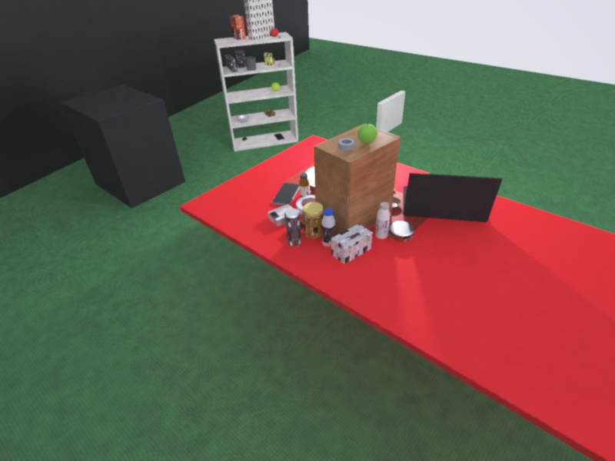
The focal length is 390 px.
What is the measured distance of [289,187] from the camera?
5.518ft

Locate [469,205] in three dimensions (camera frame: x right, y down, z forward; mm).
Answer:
(582, -90, 1409)

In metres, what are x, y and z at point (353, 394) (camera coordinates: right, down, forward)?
(0.187, 0.671, 1.603)

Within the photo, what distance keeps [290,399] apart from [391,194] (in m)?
0.917

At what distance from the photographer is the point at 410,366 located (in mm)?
1693

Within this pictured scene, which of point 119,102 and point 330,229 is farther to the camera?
point 119,102

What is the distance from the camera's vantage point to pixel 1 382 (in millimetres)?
1709

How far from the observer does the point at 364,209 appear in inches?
53.49

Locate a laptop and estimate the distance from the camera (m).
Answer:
(450, 197), 1.400 m

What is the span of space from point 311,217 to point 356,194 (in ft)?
0.581

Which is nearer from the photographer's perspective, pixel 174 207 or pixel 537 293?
pixel 537 293

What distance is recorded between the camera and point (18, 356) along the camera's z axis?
5.938 ft

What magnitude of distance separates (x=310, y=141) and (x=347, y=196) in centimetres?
86.7

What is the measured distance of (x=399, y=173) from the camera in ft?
5.774

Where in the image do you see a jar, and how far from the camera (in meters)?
[313,220], 1.359 meters

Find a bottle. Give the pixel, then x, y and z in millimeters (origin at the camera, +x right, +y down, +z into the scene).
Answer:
(383, 220), at (261, -33, 1352)

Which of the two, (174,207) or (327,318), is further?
(174,207)

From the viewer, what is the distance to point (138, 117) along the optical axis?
8.318 ft

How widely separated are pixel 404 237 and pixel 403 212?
6.31 inches

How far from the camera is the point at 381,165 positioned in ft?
4.304
